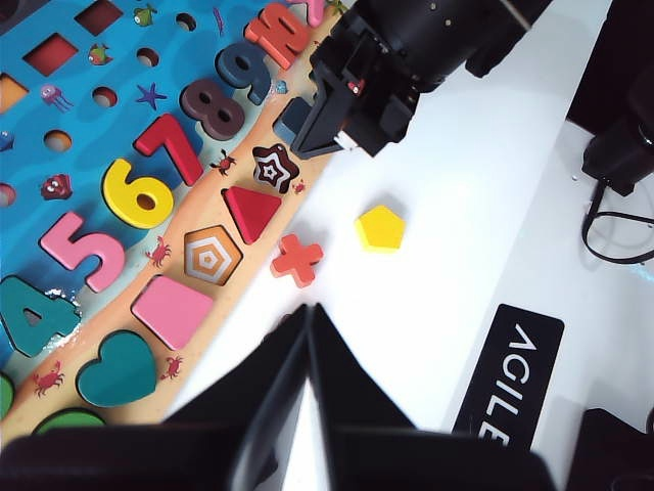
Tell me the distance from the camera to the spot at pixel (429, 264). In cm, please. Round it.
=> Around 38 cm
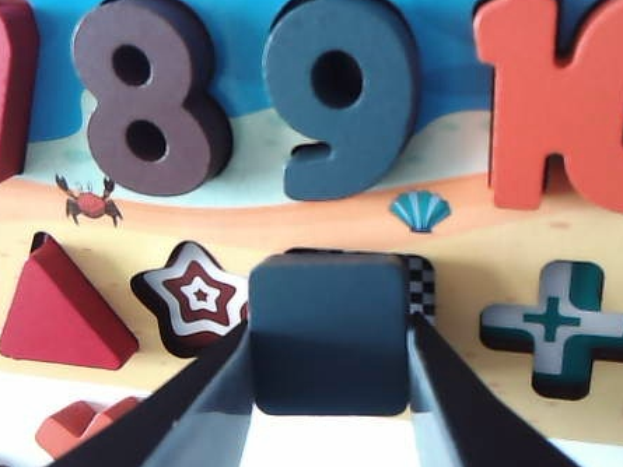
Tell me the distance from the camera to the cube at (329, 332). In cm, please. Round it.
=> Around 11 cm
